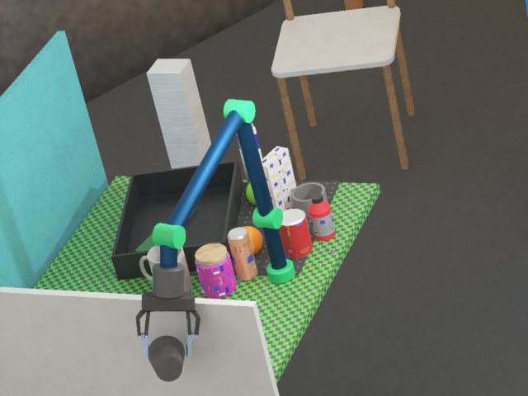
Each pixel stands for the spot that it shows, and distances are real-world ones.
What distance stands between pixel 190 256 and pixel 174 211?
56.1cm

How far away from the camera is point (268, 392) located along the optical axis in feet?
14.717

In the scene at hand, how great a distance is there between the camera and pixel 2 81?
7.603 m

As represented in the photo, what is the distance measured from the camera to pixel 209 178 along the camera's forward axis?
4440 millimetres

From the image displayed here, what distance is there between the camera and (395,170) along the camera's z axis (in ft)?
22.860

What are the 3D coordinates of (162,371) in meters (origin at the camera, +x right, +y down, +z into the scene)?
(-0.231, 0.394, 4.364)

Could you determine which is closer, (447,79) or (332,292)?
(332,292)

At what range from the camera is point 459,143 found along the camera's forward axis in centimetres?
703.9

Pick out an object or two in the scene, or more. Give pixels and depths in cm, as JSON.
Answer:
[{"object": "cup", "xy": [167, 357], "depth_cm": 435.7}, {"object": "can", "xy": [295, 234], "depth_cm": 485.0}]

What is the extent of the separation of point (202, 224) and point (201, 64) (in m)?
2.922

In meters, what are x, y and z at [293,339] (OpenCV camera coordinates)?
(0.070, 0.339, 4.608)

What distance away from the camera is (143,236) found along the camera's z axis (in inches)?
201.78

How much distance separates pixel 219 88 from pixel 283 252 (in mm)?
3032

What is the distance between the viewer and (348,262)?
6.527m

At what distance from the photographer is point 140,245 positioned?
5.040 m

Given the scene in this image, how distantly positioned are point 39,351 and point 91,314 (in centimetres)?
21.5

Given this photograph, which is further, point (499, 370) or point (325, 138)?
point (325, 138)

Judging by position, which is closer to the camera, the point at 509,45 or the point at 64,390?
the point at 64,390
